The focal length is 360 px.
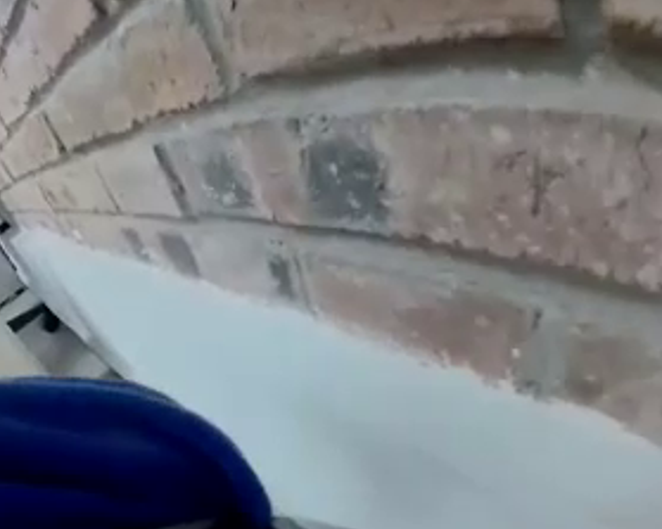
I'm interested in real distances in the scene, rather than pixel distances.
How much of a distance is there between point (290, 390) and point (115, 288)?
0.983ft

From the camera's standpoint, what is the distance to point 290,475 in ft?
1.030

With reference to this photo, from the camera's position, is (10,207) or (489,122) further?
(10,207)

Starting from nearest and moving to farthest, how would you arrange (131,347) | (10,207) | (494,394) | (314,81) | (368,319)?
(314,81) → (494,394) → (368,319) → (131,347) → (10,207)

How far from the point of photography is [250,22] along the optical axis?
0.119 metres

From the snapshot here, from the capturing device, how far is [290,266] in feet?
0.631

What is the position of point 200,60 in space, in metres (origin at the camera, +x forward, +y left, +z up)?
(0.141, 0.051, 0.089)

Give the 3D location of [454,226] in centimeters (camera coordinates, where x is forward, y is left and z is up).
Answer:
(12.5, -4.2, 1.4)

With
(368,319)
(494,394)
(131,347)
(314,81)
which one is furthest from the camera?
(131,347)

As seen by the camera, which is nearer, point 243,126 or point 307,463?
point 243,126

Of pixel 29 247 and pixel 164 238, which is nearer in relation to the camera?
pixel 164 238

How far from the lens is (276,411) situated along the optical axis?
0.909 feet

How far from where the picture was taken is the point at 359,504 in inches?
10.22

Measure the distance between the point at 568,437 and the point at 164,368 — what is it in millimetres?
436

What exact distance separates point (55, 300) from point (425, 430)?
96.3 centimetres

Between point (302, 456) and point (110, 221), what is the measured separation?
29.1cm

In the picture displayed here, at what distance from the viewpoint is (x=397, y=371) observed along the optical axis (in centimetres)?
17.9

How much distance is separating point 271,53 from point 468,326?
0.415 feet

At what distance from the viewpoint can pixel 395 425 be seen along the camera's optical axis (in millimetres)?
195

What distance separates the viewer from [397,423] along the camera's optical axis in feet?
0.635

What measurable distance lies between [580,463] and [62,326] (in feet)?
4.131

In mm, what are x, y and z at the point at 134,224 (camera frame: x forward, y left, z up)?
(283, 167, 40)

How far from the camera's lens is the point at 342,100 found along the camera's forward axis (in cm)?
12.0
